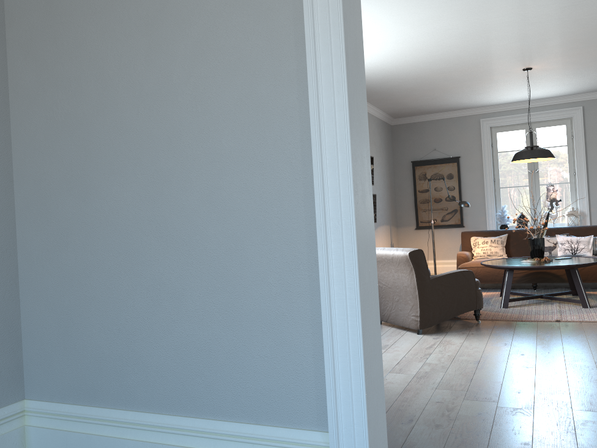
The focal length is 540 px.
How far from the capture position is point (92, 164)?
2339 millimetres

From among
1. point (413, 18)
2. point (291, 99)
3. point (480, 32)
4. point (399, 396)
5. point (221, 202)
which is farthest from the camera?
point (480, 32)

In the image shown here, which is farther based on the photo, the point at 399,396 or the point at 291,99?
the point at 399,396

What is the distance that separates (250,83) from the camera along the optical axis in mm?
2012

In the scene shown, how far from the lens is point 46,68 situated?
8.00ft

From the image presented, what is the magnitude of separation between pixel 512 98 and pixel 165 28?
6.89 metres

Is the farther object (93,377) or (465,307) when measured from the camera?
(465,307)

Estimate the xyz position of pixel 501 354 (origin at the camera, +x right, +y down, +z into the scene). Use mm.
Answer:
(1555, 998, 4146)

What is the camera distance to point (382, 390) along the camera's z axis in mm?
2029

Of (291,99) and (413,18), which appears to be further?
(413,18)

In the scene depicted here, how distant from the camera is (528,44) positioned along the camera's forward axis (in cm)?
537

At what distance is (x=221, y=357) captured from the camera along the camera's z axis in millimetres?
2094

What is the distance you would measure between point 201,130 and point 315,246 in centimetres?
65

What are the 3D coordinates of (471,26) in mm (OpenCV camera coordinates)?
(1528, -1744, 4745)

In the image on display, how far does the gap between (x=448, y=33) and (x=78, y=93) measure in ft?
11.9

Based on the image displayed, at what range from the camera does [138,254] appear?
7.37 feet

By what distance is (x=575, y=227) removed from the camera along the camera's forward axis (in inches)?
295

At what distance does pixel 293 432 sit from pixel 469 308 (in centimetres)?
366

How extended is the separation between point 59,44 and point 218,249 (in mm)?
1204

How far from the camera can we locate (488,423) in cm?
281

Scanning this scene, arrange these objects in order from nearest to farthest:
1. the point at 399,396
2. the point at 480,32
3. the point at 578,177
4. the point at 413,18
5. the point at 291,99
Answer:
the point at 291,99 → the point at 399,396 → the point at 413,18 → the point at 480,32 → the point at 578,177

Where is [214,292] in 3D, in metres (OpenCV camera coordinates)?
(-0.32, 0.26, 2.10)

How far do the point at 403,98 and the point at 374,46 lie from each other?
248cm
